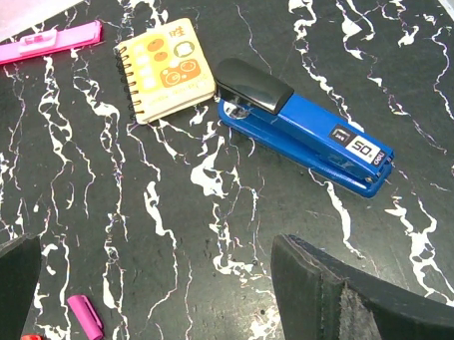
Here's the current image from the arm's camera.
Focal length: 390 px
If one person said the purple cap located at [81, 307] is left of the notebook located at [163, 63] and another said the notebook is left of the purple cap located at [81, 307], which claim would be right, the second claim or the first claim?
The first claim

Would it be a mistake to describe the notebook as being to the right of the blue stapler in this photo?
Yes

From the camera's view, does putting your hand on the right side of the blue stapler and pushing move the blue stapler toward the purple cap located at [81, 307]?
Yes

